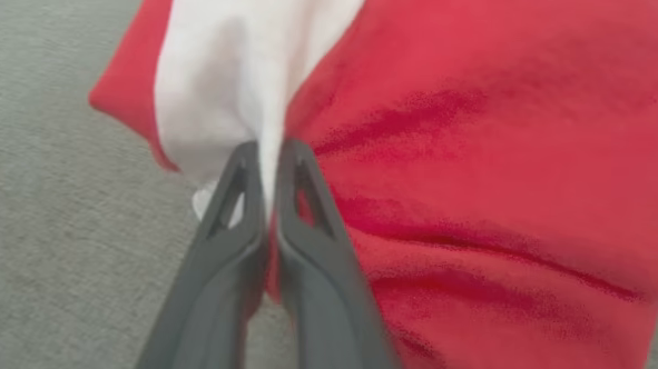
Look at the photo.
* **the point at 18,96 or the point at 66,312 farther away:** point at 18,96
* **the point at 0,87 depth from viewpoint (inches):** 9.0
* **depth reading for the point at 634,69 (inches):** 5.2
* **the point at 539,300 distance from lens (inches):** 4.7
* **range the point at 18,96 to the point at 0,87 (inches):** 0.6
